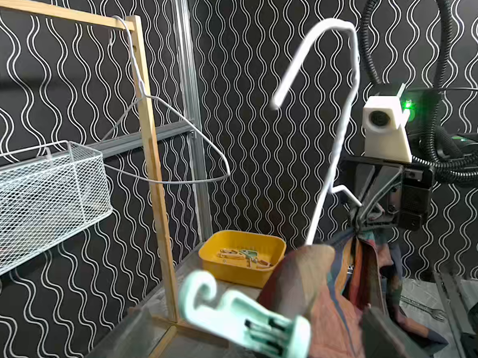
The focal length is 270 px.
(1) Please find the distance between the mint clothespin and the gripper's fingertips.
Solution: 1.1 cm
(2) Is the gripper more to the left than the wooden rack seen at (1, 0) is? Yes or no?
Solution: no
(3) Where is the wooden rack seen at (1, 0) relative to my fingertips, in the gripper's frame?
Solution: 25.2 cm left; 10.9 cm up; 24.8 cm forward
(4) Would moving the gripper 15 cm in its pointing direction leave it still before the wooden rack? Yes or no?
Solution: yes
